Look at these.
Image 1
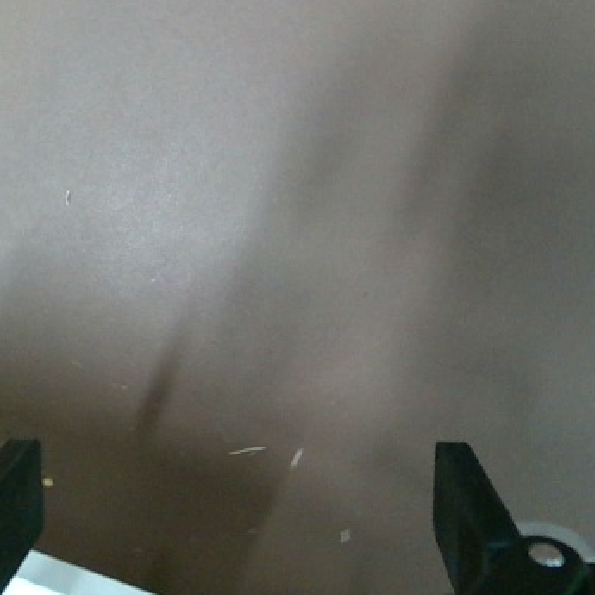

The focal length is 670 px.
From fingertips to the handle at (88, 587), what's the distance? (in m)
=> Approximately 0.212 metres.
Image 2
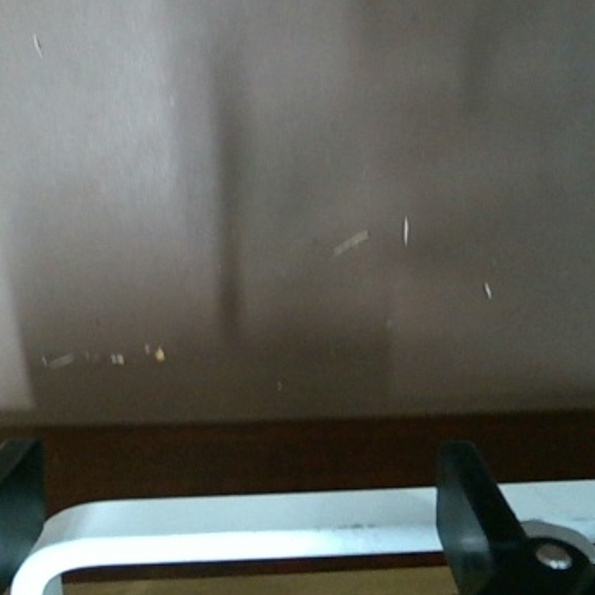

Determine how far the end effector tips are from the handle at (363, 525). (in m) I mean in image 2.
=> Approximately 0.033 metres.
